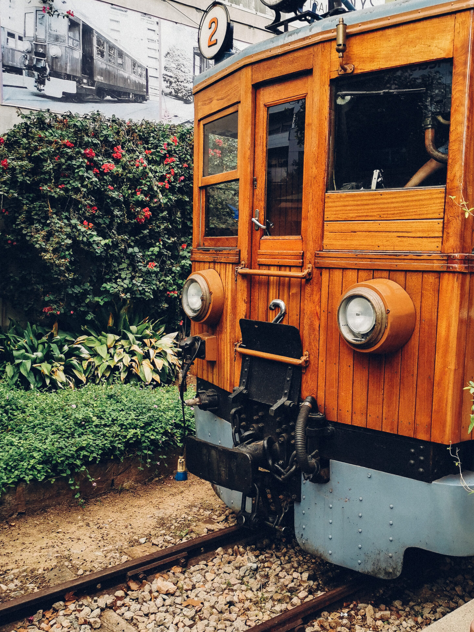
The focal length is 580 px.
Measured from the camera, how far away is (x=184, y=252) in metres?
8.42

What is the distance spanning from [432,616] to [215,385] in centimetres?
207

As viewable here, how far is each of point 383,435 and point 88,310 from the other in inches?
222

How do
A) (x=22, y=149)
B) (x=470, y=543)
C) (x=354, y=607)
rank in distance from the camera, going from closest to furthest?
(x=470, y=543)
(x=354, y=607)
(x=22, y=149)

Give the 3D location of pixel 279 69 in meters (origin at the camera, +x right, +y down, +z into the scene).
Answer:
(0.26, -1.51, 3.57)

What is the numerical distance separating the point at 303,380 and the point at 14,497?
2767 mm

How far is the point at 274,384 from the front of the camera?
3.68 meters

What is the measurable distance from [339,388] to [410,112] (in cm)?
157

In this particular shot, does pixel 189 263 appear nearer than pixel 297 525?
No

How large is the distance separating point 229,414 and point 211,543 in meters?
1.04

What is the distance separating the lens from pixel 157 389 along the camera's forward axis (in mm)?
7092

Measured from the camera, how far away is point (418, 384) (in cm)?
300

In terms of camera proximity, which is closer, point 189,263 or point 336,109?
point 336,109

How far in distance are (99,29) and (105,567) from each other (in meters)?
7.45

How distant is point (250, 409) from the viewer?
3877 mm

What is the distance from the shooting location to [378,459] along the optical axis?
3196 mm

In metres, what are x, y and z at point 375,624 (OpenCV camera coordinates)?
(0.83, 1.85, 3.45)

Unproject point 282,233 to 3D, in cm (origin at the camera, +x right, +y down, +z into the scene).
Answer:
(29, -53, 374)

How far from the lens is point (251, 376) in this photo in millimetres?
3839

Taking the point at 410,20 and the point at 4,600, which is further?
the point at 4,600

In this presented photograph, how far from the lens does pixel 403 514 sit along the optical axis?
10.1 feet

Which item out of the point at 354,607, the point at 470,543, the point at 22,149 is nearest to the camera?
the point at 470,543

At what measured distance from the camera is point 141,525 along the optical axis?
15.6 feet
